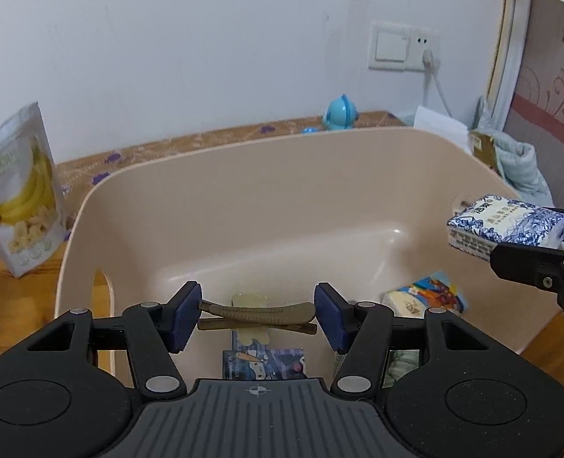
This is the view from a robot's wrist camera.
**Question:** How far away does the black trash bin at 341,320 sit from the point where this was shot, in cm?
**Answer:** I'd need a view that shows the black trash bin, and this one doesn't.

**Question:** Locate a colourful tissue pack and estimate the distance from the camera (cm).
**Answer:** 430,297, 25 cm

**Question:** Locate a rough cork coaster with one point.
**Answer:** I can't see the rough cork coaster here.

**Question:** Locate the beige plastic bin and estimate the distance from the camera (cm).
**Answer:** 286,171, 26 cm

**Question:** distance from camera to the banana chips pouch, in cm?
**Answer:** 24 cm

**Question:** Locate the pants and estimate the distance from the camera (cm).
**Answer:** I can't spot any pants.

